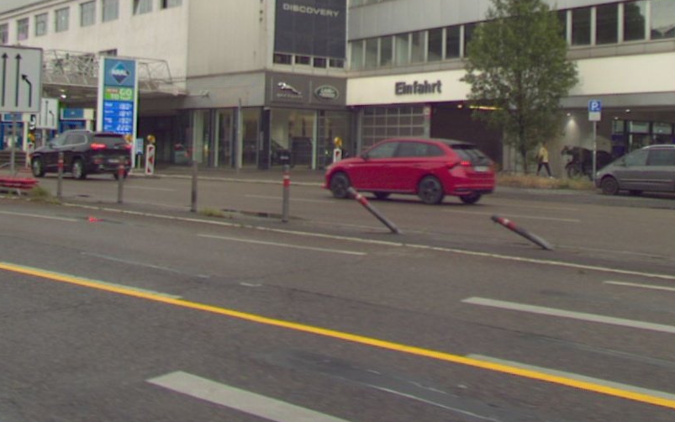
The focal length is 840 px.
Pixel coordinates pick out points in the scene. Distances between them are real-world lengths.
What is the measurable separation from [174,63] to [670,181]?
32.5m

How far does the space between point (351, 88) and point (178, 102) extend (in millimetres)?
10927

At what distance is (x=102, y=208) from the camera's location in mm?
17020

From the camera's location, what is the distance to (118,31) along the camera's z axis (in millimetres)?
56568

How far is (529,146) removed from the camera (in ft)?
108

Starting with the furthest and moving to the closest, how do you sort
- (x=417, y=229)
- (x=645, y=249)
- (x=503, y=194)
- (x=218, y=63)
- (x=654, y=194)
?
(x=218, y=63)
(x=654, y=194)
(x=503, y=194)
(x=417, y=229)
(x=645, y=249)

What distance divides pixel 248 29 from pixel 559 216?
3078cm

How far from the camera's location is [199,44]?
47.9 metres

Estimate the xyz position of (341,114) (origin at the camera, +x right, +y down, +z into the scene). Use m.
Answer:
(0.21, -5.24, 46.56)

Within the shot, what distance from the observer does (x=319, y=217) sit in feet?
53.3

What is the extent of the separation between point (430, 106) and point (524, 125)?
9.32 m

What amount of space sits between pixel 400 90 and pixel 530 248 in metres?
32.3

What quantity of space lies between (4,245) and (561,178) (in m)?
32.0

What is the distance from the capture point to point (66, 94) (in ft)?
160

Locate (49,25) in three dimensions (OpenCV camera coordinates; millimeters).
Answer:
(-22970, -14318, 65423)

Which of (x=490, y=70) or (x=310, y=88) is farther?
(x=310, y=88)

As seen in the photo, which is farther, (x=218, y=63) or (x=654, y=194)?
(x=218, y=63)

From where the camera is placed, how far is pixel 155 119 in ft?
193

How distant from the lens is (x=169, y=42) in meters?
51.4

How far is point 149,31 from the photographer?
53340 mm

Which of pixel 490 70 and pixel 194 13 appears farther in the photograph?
pixel 194 13

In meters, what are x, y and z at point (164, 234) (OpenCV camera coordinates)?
(-2.57, 0.31, 12.56)

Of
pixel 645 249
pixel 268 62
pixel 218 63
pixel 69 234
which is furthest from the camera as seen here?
pixel 218 63
